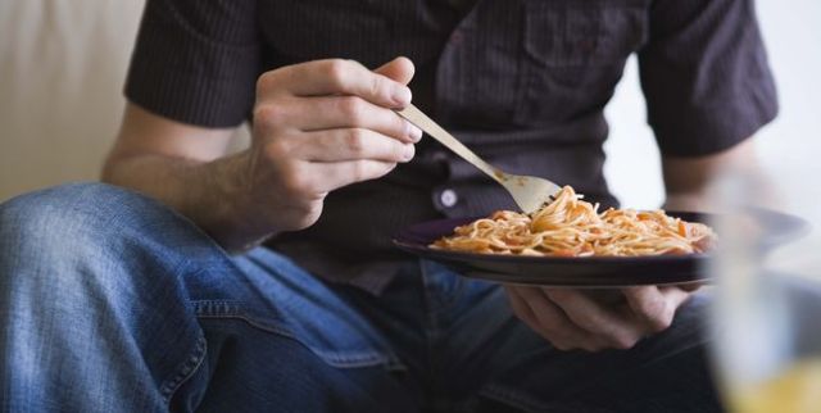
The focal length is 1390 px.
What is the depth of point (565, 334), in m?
0.990
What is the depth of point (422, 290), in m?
1.146
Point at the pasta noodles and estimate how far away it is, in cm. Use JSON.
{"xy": [580, 232], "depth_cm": 93.1}
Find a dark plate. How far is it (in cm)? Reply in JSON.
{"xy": [586, 263], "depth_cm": 80.6}
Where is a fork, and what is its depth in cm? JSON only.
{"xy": [509, 181], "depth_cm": 102.2}
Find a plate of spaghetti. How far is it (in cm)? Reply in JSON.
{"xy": [579, 244], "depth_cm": 90.8}
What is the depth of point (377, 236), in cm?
115.1
